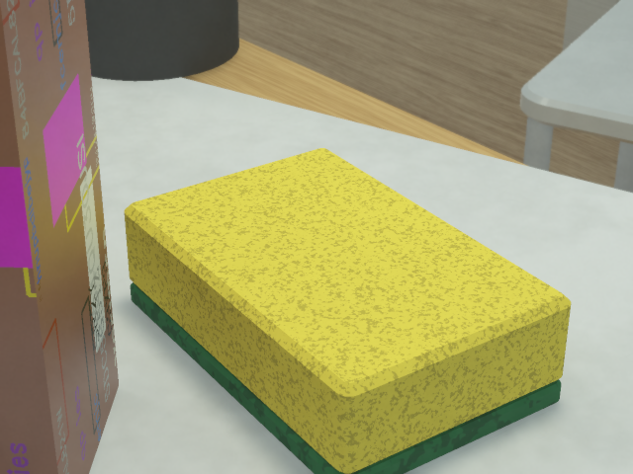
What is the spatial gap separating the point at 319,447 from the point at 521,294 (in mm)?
60

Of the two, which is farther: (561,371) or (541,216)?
(541,216)

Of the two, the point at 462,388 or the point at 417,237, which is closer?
the point at 462,388

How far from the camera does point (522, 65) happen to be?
264.6 cm

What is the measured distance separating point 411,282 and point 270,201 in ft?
0.178

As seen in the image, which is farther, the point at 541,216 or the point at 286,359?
the point at 541,216

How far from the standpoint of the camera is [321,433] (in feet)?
0.900

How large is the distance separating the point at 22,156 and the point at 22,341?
39 millimetres

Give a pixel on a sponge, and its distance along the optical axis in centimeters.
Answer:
(345, 313), 28.7 centimeters

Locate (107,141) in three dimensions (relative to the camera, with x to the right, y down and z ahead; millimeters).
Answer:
(-73, -33, 440)

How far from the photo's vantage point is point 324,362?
27.0 cm

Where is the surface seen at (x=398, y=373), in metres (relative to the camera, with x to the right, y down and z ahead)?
(0.017, 0.029, 0.269)

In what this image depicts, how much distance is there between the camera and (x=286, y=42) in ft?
9.053

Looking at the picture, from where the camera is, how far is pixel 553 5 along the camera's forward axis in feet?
9.799

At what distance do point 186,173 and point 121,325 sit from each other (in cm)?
9.3

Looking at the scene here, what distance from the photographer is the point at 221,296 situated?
0.298 m

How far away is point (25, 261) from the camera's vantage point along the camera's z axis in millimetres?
231

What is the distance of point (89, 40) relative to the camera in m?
0.485
